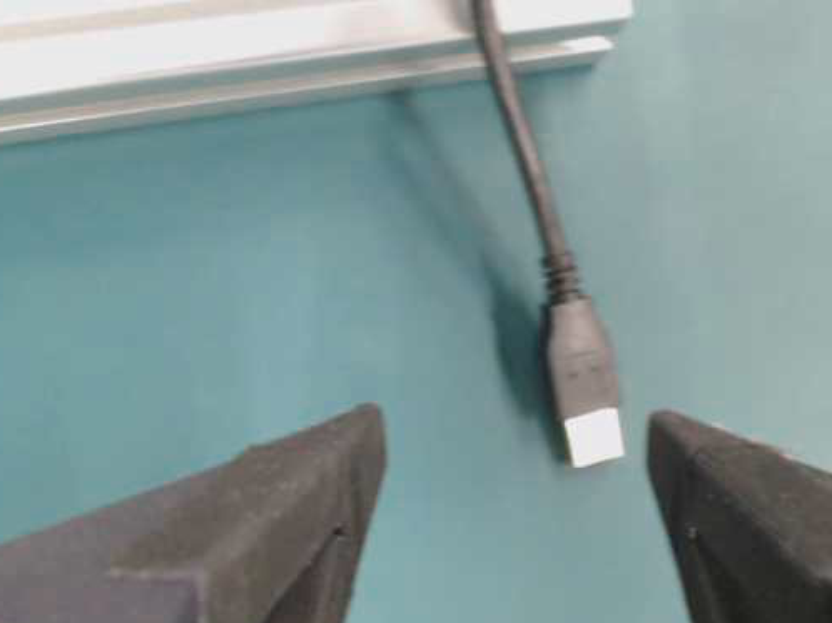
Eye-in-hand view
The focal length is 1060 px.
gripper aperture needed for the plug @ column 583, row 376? 1.5 cm.
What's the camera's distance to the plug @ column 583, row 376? 24.5 cm.
